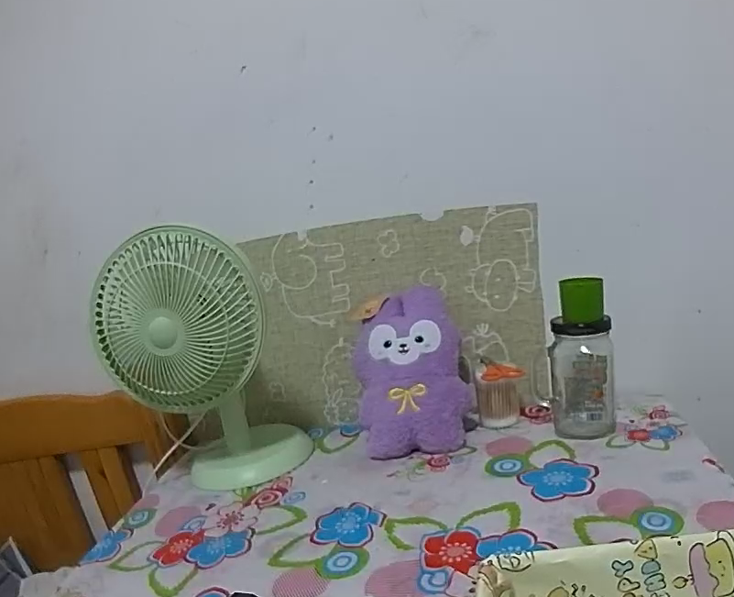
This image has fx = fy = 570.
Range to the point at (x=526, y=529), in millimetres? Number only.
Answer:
449
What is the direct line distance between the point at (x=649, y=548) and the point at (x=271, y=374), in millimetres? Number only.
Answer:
651
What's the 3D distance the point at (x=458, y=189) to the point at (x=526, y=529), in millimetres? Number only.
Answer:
457
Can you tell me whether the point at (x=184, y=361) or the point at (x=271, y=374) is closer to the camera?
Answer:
point at (x=184, y=361)
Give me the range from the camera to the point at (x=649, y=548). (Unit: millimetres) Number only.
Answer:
243
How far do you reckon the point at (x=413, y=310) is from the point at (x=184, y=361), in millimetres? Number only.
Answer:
297
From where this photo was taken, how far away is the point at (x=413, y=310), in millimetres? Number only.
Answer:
731
